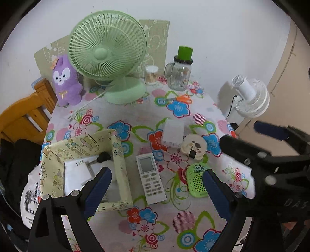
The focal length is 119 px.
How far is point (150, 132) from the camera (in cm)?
35.0
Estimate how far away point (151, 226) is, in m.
0.213
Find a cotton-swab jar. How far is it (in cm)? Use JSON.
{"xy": [151, 75], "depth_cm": 44.7}
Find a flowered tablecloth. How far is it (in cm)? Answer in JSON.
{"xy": [135, 115], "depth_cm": 38.2}
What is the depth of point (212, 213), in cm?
22.7
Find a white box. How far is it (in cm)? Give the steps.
Location: (173, 133)
Edge pixels: (162, 131), (183, 134)
Span in pixels = √((183 − 162)² + (134 − 131)²) = 21 px
True span ≈ 5.9 cm
Depth = focal length × true span / span in pixels = 119 × 5.9 / 21 = 33.4 cm
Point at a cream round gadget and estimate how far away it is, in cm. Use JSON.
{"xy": [194, 146], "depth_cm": 32.2}
